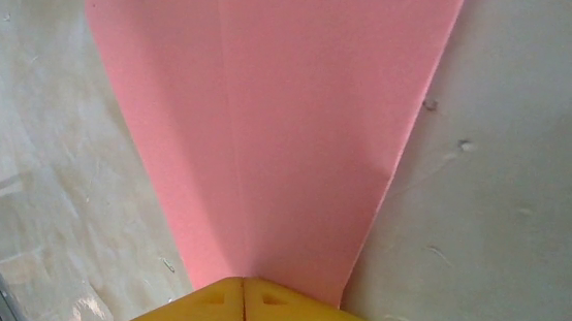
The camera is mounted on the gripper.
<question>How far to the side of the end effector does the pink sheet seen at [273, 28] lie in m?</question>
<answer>right 0.005m</answer>
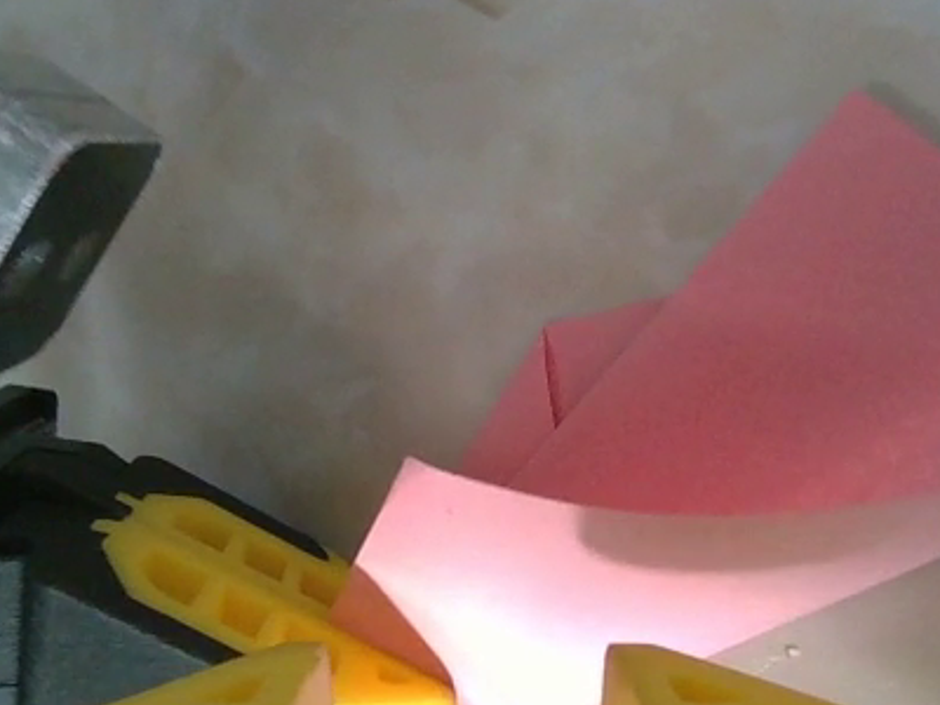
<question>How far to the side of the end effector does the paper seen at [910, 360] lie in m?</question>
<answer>right 0.063m</answer>
